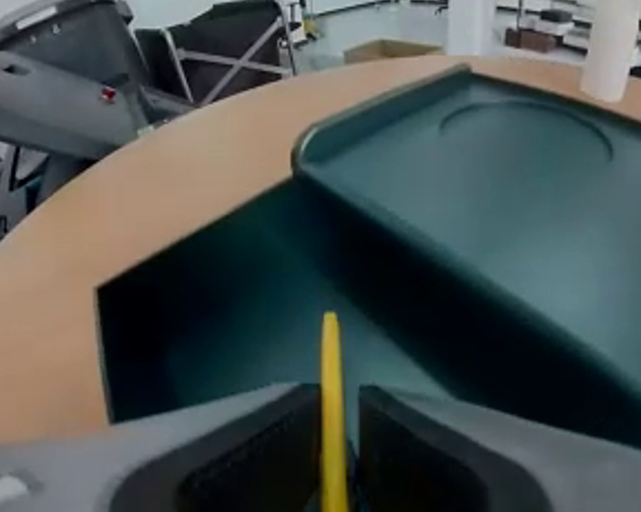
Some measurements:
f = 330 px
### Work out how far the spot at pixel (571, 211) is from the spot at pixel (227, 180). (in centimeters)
26.4 centimeters.

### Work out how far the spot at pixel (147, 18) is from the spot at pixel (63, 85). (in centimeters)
392.2 centimeters.

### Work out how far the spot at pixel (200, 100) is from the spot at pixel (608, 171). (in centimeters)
130.0 centimeters.

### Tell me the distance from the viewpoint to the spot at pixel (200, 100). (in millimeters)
1142 millimeters.

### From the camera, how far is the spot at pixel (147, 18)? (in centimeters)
315.9 centimeters.

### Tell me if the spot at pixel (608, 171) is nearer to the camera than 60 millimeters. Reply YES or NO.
NO.

